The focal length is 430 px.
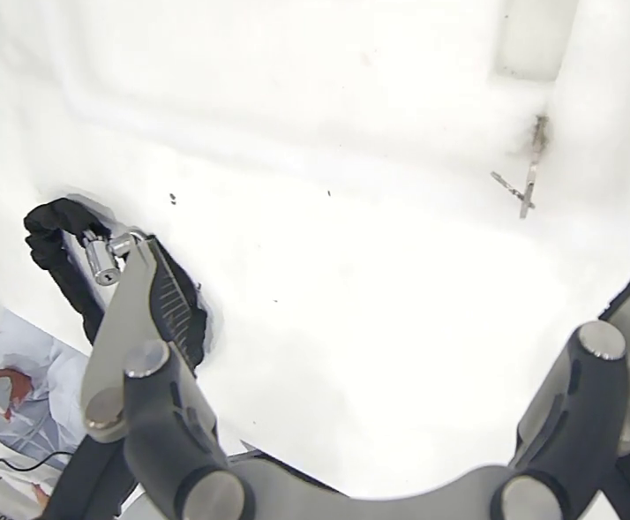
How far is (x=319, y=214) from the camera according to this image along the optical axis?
0.865ft

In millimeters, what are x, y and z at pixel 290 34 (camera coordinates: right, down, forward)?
(-12, -93, 171)

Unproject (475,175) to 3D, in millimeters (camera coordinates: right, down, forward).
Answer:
(62, -33, 158)

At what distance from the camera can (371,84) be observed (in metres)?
0.164

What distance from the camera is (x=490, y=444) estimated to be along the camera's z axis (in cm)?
29.8

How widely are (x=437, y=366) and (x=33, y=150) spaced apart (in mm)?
377

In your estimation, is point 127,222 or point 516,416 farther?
point 127,222

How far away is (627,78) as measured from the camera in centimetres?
11.3

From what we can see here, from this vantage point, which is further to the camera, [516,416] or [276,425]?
[276,425]

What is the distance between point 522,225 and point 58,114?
34.9 cm

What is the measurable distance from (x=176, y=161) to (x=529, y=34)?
24.5 centimetres

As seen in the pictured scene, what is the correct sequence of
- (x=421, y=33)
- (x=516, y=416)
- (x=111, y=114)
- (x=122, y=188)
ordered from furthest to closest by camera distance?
(x=122, y=188), (x=516, y=416), (x=111, y=114), (x=421, y=33)

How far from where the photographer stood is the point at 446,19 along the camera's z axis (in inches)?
5.38

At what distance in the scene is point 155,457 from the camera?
0.077 meters

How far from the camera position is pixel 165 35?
0.203 m

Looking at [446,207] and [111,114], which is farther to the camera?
[111,114]

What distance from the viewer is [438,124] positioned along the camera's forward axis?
0.516 ft

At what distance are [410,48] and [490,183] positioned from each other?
6.0cm

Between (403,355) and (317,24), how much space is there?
217 mm

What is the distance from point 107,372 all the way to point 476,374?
0.752 ft

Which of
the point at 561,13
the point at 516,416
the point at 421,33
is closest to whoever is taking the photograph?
the point at 561,13

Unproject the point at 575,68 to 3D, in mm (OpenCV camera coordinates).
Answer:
(85, -63, 121)

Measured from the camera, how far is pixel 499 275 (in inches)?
8.65
